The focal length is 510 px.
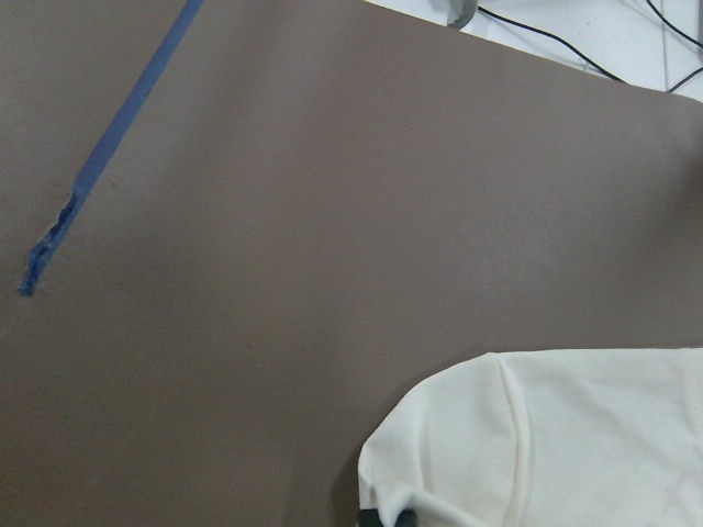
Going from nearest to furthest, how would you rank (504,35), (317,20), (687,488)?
(687,488) → (317,20) → (504,35)

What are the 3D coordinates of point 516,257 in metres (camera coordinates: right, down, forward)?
(0.090, -0.005, 0.278)

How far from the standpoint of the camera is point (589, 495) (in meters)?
0.229

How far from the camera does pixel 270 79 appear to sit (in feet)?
0.998

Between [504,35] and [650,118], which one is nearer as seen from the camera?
[650,118]

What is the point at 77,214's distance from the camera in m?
0.248

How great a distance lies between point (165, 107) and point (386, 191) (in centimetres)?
13.1

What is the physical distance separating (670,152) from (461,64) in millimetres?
148

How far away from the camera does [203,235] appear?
0.832ft

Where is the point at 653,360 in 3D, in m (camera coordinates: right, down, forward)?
(0.156, 0.049, 0.264)

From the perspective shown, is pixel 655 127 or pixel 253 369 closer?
pixel 253 369

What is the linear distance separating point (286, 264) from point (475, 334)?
0.100m

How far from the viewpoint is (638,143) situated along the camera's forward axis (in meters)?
0.332

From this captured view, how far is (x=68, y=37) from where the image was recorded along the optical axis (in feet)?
0.961

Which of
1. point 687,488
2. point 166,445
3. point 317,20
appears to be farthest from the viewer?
point 317,20

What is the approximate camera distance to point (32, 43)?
287 mm

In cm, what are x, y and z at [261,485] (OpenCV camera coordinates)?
(-3.7, 9.0, 21.0)

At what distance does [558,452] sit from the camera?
9.25 inches

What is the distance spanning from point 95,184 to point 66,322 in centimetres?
7.2

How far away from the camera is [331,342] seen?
0.791ft

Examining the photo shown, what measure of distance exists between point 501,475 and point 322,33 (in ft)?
0.907

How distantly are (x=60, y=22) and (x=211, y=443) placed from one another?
258 millimetres

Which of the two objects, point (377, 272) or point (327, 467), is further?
point (377, 272)
